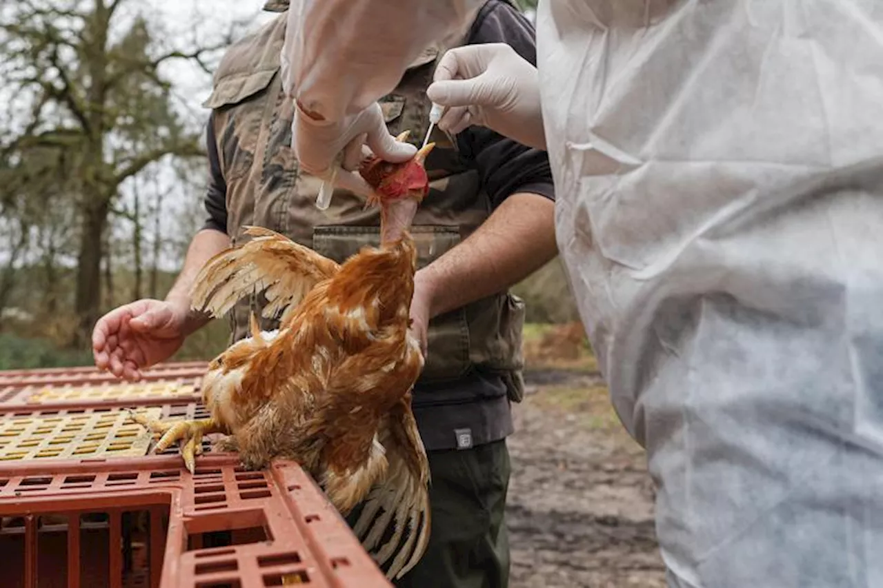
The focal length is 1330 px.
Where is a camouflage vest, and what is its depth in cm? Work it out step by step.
Pixel: (347, 216)
Endpoints: (217, 72), (522, 358)
Size in the image = √((522 - 217)² + (358 - 72)²) = 418 px
Real size ≈ 51.8 cm
Depth = focal length · real size / size in the image = 1330 · 51.8 / 418 = 164.8 cm
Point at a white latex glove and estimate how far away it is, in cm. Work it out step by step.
Pixel: (344, 145)
Endpoints: (292, 145), (416, 147)
Size in the image = √((416 - 292)² + (147 - 145)²) = 124 px
Real size ≈ 12.6 cm
Depth = focal length · real size / size in the image = 1330 · 12.6 / 124 = 135.1 cm
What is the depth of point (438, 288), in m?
1.525
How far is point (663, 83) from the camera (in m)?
1.085
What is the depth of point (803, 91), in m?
1.030
